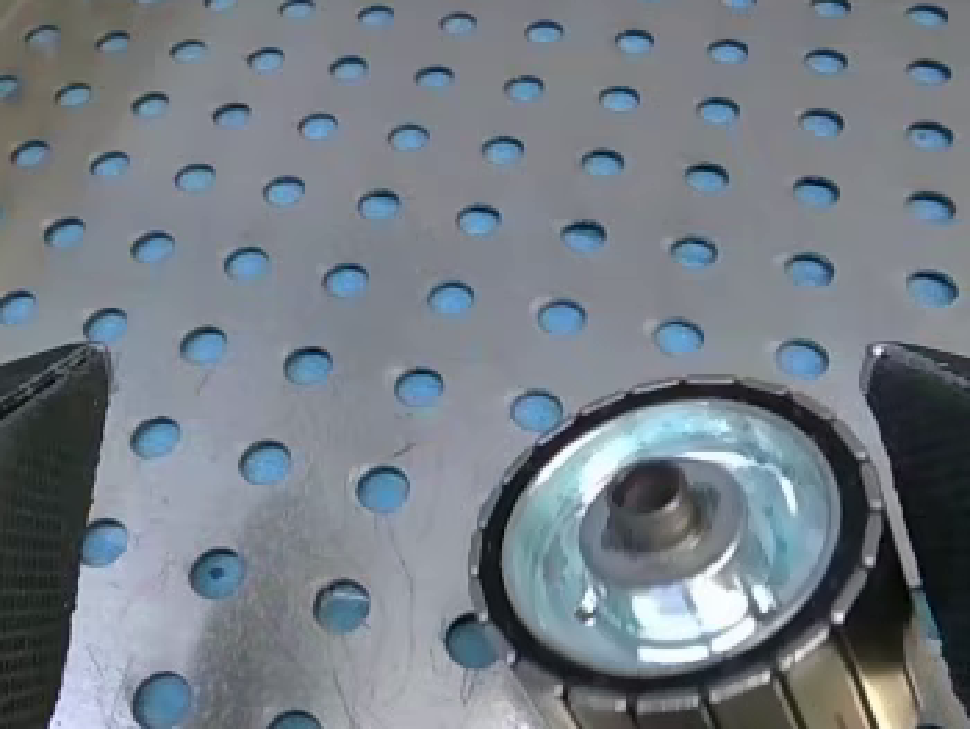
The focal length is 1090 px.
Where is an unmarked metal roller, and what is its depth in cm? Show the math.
Position in the image: (688, 583)
Opposite edges: (510, 661), (896, 560)
Apparent size = √((896 − 510)² + (661 − 560)²) = 399 px
Actual size ≈ 3.4 cm
Depth = focal length × actual size / apparent size = 1090 × 3.4 / 399 = 9.3 cm
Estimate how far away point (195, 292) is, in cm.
16.5
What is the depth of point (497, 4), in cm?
20.6
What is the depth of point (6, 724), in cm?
7.4
